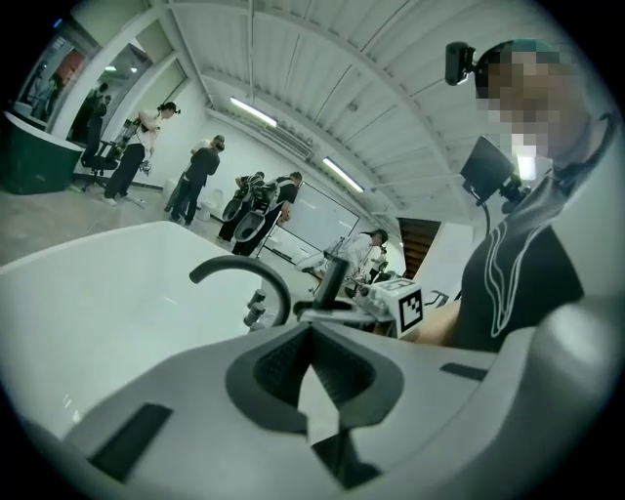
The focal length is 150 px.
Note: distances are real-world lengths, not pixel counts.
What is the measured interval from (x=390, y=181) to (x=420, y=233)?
151.5cm

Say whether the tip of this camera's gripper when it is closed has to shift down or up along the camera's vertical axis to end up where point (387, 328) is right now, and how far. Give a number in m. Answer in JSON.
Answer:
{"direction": "down", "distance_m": 0.052}

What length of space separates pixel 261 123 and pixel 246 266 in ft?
13.695

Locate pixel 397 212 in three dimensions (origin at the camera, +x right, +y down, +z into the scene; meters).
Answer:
(2.140, -0.911, 3.199)

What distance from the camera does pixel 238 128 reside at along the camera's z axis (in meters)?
2.933

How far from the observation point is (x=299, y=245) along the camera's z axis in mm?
4113

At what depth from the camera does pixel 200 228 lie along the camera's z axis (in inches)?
95.75

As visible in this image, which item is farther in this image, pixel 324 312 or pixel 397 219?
pixel 397 219

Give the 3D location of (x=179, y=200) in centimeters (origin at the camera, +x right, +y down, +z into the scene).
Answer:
(-226.9, -85.6, 198.3)

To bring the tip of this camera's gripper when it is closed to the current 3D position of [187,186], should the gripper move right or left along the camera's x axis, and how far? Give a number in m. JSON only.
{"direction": "left", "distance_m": 2.102}

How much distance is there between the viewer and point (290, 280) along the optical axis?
270.4 centimetres

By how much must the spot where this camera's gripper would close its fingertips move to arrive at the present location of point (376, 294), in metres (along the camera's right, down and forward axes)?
(0.092, 0.014, 0.094)

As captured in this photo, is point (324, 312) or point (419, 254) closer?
point (324, 312)

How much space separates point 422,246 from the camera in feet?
10.563

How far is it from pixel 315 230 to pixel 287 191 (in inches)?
34.43

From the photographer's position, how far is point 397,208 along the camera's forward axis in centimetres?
310.1

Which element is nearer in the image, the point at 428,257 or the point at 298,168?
the point at 428,257

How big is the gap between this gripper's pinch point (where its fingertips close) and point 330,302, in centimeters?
11.2

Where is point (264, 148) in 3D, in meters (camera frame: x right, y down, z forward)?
(-1.179, -2.614, 3.270)

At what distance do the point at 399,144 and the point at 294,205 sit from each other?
1882mm

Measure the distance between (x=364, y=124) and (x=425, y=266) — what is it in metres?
2.598

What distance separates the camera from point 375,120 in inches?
60.16

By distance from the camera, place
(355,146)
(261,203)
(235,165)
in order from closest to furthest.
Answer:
(261,203) < (355,146) < (235,165)

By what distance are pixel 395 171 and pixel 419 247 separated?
2146mm

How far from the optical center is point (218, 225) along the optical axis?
3177mm

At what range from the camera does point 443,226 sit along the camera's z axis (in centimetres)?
222.5

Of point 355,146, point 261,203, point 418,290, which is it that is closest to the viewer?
point 418,290
